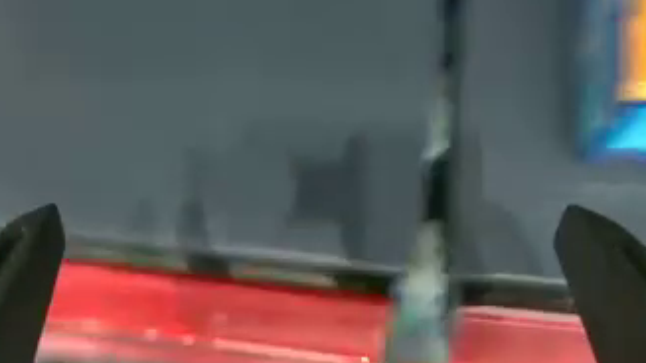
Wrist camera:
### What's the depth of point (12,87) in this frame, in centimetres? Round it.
25 centimetres

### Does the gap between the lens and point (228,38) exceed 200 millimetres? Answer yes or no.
Yes

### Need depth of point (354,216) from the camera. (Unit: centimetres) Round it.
23 centimetres

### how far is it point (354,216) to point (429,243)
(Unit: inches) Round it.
1 inch

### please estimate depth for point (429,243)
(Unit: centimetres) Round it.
22 centimetres

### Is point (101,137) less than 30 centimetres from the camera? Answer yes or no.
Yes

